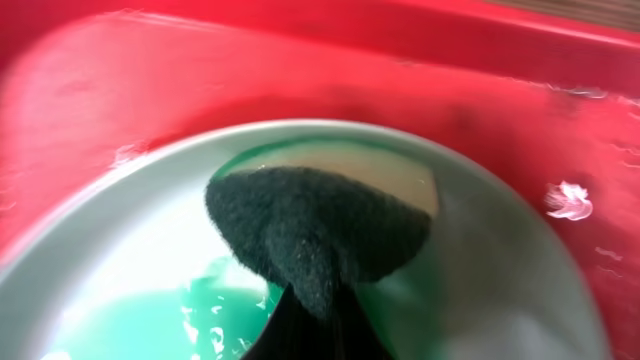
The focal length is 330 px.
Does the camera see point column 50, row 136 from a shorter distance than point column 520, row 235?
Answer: Yes
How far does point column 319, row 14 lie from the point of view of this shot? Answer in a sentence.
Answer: Point column 319, row 14 appears at a camera distance of 3.7 inches.
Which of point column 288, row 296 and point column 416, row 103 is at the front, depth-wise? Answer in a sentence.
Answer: Comparing how far point column 288, row 296 and point column 416, row 103 are from the camera, the nearer is point column 288, row 296.
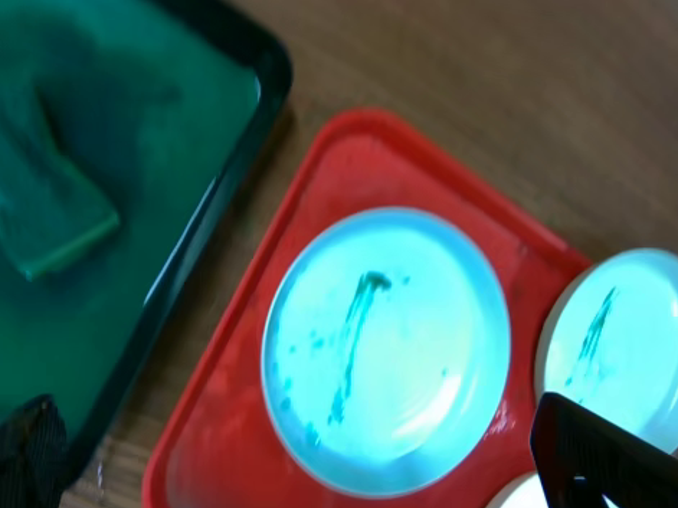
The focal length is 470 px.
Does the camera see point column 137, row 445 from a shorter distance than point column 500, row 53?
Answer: Yes
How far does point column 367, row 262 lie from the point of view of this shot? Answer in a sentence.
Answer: Point column 367, row 262 appears at a camera distance of 12.5 inches.
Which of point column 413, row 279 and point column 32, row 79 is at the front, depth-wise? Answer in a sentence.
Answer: Comparing how far point column 413, row 279 and point column 32, row 79 are from the camera, the nearer is point column 32, row 79.
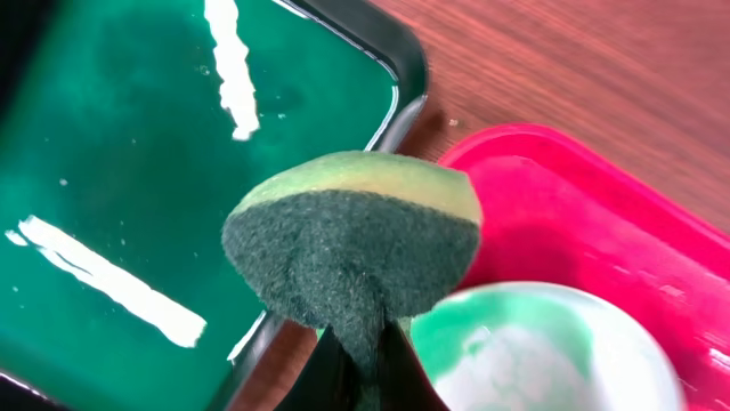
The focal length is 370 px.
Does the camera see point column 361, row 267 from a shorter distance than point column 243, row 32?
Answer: Yes
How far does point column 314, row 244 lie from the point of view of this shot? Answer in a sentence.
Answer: Point column 314, row 244 appears at a camera distance of 2.9 inches.
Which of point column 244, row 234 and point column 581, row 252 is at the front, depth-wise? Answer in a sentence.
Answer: Comparing how far point column 244, row 234 and point column 581, row 252 are from the camera, the nearer is point column 244, row 234.
